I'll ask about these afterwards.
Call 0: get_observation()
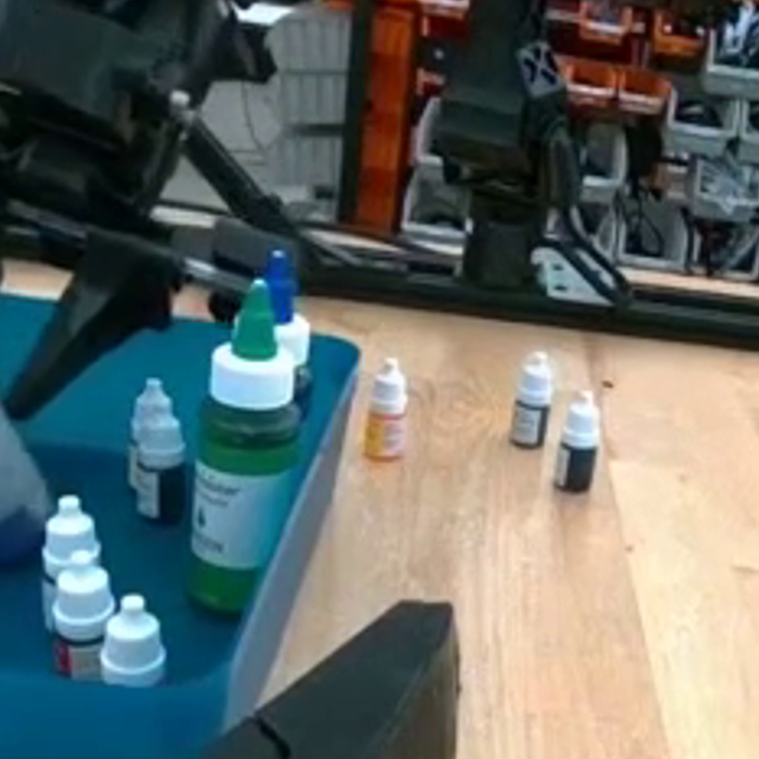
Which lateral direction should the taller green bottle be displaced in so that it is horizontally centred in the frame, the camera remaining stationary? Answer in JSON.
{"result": "right"}
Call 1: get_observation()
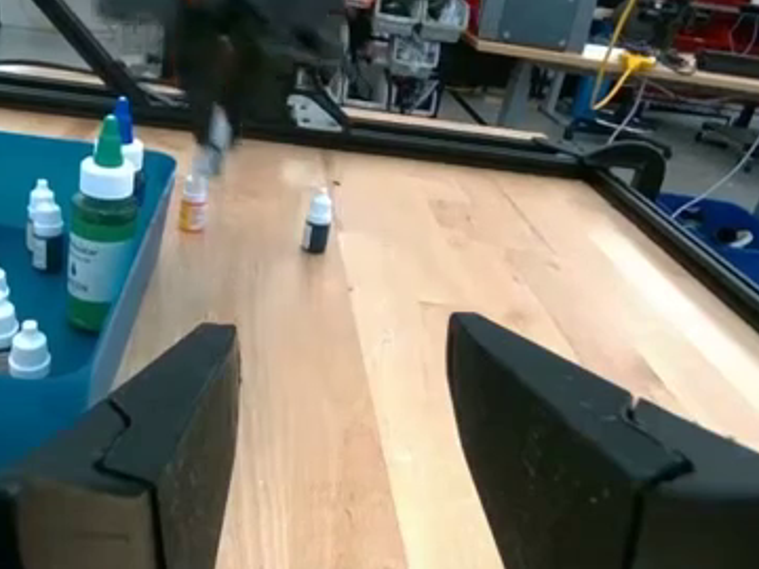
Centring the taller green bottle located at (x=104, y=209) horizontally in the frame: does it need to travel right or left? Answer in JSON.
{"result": "right"}
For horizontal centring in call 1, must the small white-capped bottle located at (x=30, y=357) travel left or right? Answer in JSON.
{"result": "right"}
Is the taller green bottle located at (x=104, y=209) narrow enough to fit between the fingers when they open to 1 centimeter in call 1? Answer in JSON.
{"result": false}
